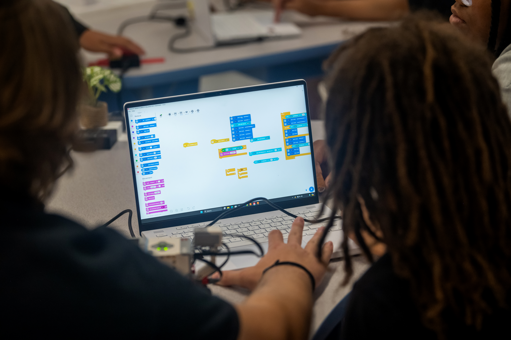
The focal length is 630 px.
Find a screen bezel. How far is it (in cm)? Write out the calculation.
Pixel: (236, 212)
Endpoints: (133, 183), (311, 130)
Span in pixels = sqrt((311 - 133)**2 + (183 - 130)**2) = 186 px
True span ~ 33.7 cm
Depth = focal length * true span / span in pixels = 630 * 33.7 / 186 = 114.1 cm
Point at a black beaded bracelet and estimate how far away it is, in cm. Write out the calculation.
Pixel: (295, 265)
Endpoints: (273, 263), (315, 280)
Span in pixels = sqrt((315 - 273)**2 + (280 - 263)**2) = 45 px
True span ~ 7.0 cm
Depth = focal length * true span / span in pixels = 630 * 7.0 / 45 = 98.0 cm
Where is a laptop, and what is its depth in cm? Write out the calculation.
Pixel: (226, 165)
Endpoints: (130, 151), (314, 178)
Span in pixels = sqrt((314 - 130)**2 + (178 - 151)**2) = 186 px
True span ~ 33.8 cm
Depth = focal length * true span / span in pixels = 630 * 33.8 / 186 = 114.5 cm
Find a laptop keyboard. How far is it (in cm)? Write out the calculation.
Pixel: (256, 229)
Endpoints: (171, 235), (337, 223)
Span in pixels = sqrt((337 - 171)**2 + (235 - 223)**2) = 166 px
True span ~ 29.9 cm
Depth = focal length * true span / span in pixels = 630 * 29.9 / 166 = 113.5 cm
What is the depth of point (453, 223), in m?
0.813
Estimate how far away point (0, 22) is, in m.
0.735
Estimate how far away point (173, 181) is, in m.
1.135
